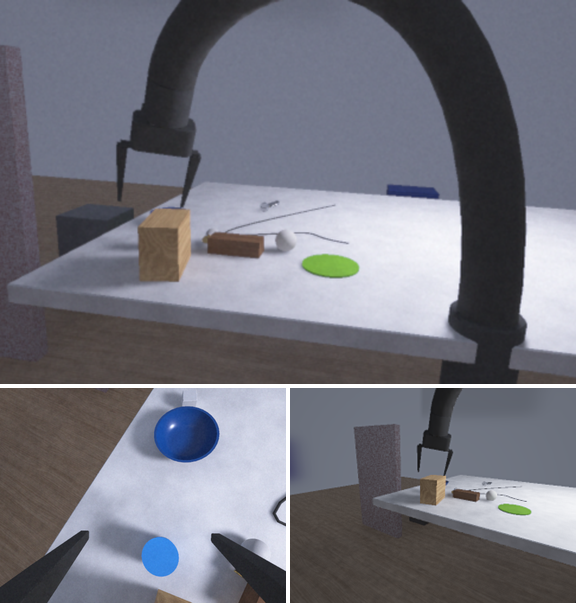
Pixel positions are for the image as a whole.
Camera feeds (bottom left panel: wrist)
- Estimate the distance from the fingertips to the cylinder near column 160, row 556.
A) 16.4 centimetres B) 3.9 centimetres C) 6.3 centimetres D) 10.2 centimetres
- B
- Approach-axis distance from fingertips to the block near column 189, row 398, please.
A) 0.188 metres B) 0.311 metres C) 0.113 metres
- C
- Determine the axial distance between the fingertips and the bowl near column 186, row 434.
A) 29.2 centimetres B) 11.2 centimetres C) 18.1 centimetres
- B
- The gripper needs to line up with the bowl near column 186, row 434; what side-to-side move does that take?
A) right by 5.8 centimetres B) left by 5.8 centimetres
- A
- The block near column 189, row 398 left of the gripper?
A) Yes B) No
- B
